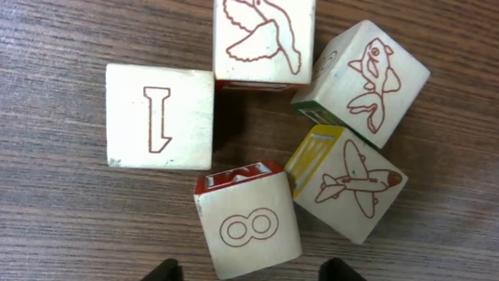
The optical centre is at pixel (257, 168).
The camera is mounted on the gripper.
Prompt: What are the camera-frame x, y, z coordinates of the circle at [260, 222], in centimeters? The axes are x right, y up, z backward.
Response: (0.1, -1.8, -9.8)

